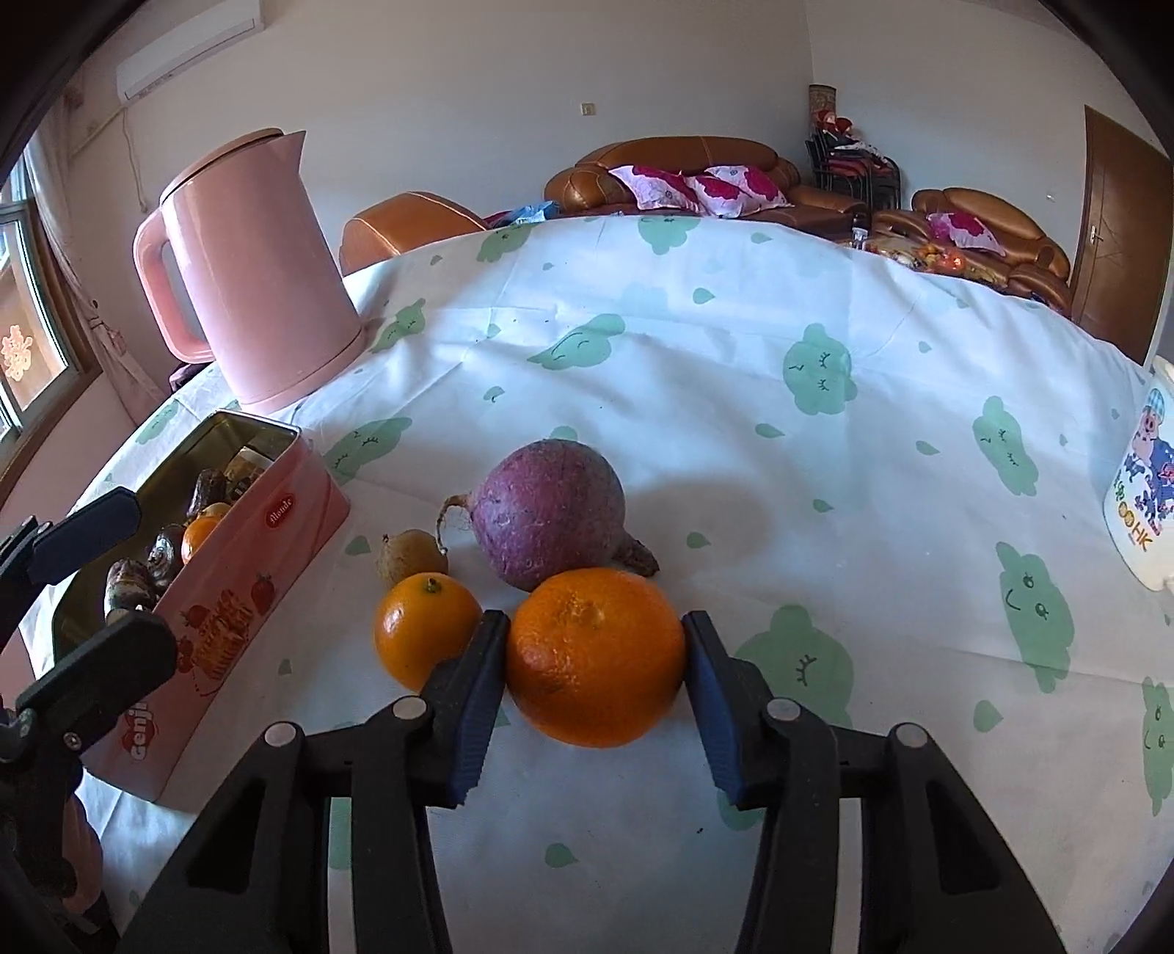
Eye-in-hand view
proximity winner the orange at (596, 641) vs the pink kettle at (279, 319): orange
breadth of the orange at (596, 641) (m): 0.043
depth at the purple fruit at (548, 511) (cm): 12.5
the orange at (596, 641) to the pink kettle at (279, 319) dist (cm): 34.2
